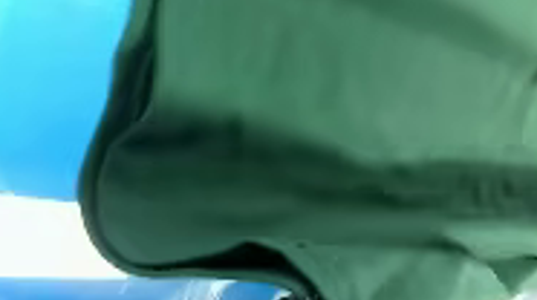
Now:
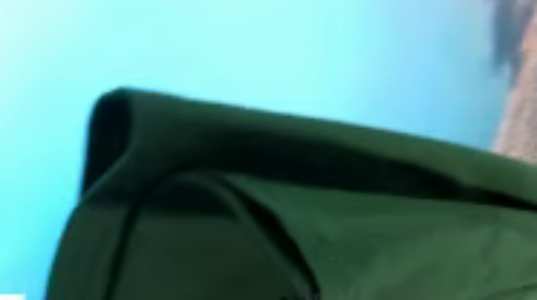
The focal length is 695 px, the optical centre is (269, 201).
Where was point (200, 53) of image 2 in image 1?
out of view
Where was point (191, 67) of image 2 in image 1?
out of view
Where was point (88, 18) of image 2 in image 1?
out of view
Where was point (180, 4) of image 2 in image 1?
out of view
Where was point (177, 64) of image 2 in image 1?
out of view
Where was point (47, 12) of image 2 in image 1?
out of view
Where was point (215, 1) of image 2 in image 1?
out of view
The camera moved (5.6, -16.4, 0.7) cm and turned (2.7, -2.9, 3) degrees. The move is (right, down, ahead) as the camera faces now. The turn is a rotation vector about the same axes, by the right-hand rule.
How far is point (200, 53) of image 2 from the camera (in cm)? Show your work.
Match in image 1: out of view, so can't triangulate
Estimated depth ~ 22.7 cm
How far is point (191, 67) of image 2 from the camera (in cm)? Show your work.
Match in image 1: out of view, so can't triangulate
Estimated depth ~ 22.5 cm
